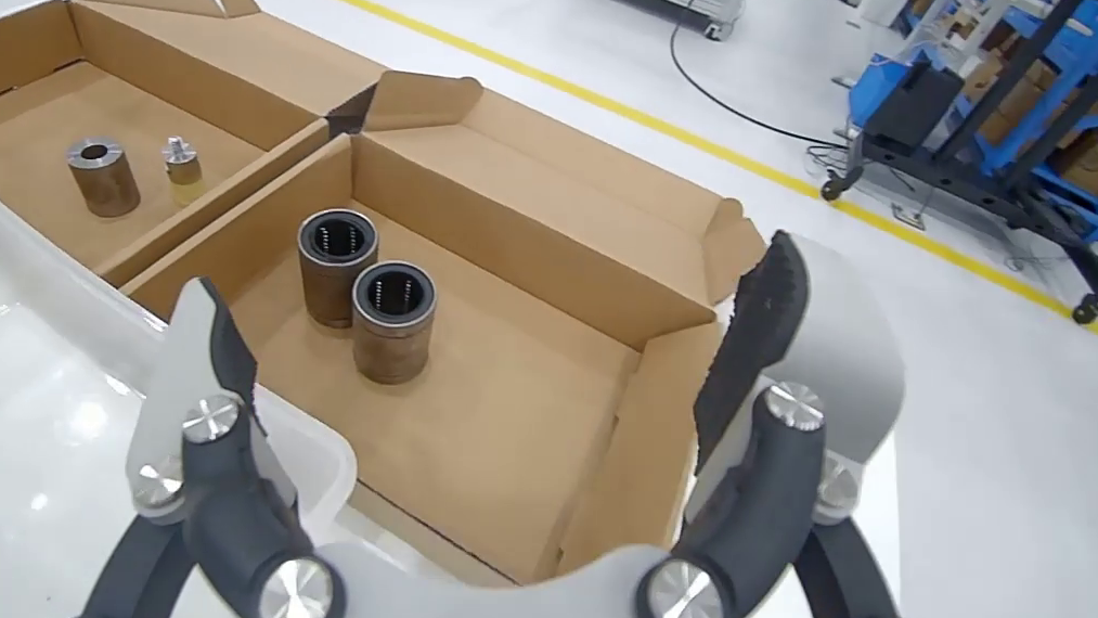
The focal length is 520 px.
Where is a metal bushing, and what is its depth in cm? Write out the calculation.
Pixel: (101, 177)
Edge pixels: (88, 139), (121, 214)
Size in pixels = sqrt((121 - 88)**2 + (214 - 139)**2) = 82 px
Physical size ~ 6.2 cm
Depth = focal length * physical size / size in pixels = 520 * 6.2 / 82 = 39.3 cm
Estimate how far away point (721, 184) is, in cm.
172.8
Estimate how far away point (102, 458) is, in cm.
29.1
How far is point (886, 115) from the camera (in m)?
1.791
